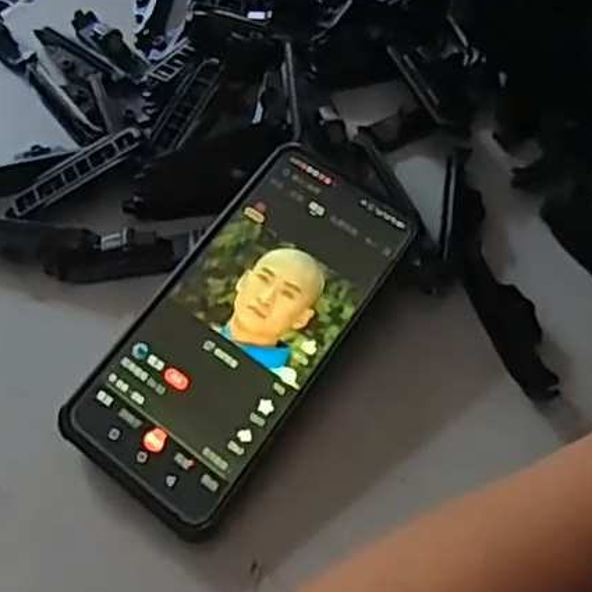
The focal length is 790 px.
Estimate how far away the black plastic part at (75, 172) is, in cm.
40.9
